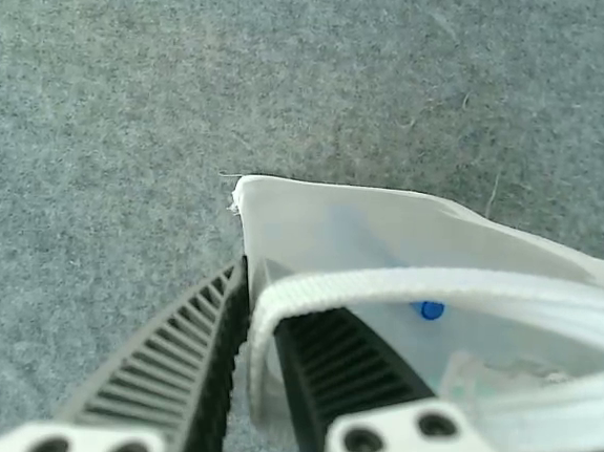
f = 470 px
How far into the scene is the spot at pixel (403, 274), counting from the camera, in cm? It's about 11.0 cm away.
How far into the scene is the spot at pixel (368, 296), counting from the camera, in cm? The depth is 10.7 cm.
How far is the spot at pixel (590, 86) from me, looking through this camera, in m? 0.346 m or so.
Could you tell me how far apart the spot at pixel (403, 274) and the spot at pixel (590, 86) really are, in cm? Somewhere around 32.1 cm.
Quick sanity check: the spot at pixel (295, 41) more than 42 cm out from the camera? No.
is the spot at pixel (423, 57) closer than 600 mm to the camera Yes.
